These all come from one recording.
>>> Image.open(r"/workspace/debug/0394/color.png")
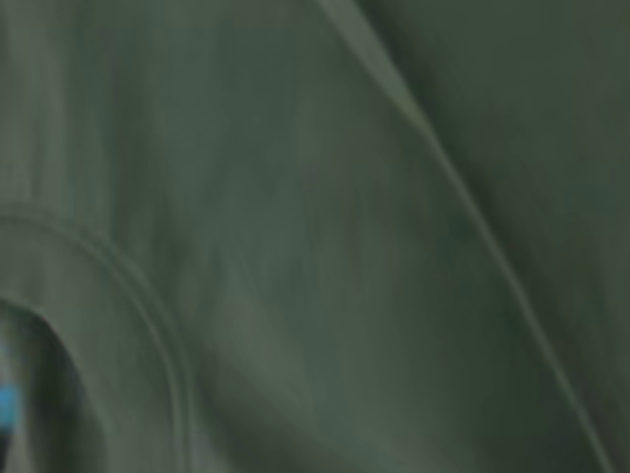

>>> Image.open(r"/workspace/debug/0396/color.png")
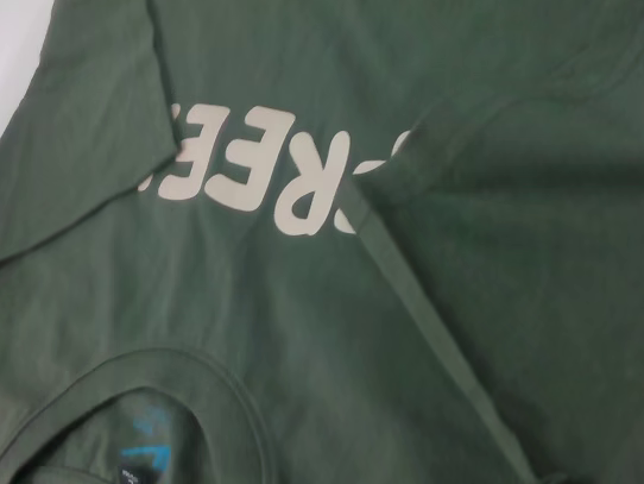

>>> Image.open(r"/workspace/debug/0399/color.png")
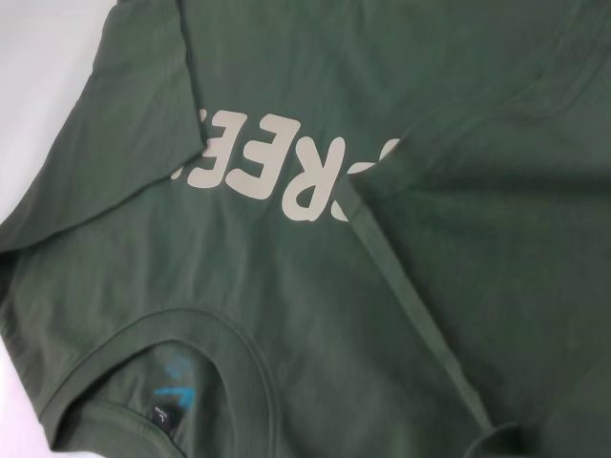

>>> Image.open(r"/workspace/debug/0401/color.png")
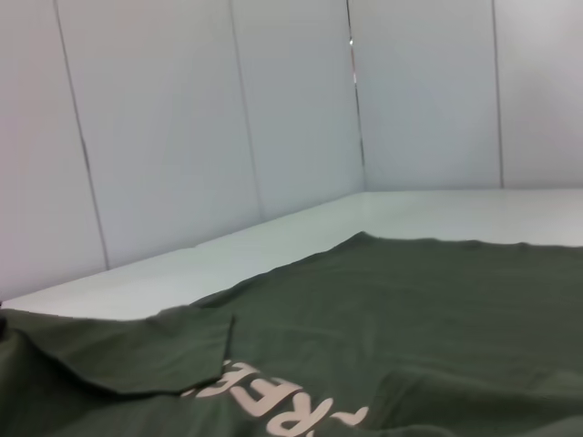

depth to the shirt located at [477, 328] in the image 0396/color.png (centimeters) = 26
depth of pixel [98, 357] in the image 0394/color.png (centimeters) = 31
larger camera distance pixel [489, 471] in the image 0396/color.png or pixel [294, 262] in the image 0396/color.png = pixel [294, 262] in the image 0396/color.png
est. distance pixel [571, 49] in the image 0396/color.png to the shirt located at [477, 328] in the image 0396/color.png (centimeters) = 12
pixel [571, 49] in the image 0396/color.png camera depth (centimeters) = 28
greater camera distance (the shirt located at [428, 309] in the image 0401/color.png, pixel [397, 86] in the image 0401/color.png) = pixel [397, 86] in the image 0401/color.png
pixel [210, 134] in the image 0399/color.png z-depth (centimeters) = 39
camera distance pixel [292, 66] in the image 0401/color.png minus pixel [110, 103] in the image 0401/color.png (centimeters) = 32
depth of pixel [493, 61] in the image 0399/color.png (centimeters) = 29
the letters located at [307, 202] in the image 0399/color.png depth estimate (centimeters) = 32
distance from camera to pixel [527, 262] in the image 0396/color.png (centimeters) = 26
